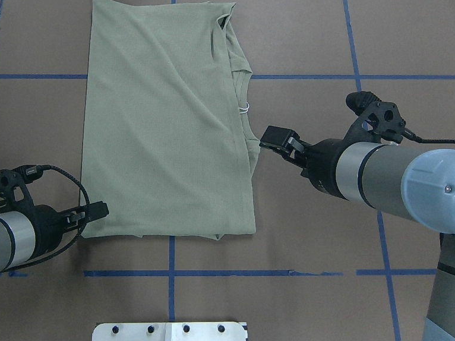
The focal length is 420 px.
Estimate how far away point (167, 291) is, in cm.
74.4
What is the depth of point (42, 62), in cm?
90.6
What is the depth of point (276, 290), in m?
0.75
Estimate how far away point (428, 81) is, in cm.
90.0
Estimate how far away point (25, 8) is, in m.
0.95
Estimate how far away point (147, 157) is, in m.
0.82
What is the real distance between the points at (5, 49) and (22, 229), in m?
0.51
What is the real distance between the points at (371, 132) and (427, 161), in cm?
13.4
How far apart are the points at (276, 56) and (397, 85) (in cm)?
26.5
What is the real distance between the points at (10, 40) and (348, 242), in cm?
82.3
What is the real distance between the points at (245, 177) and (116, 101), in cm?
30.2
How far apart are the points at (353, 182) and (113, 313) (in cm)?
48.9
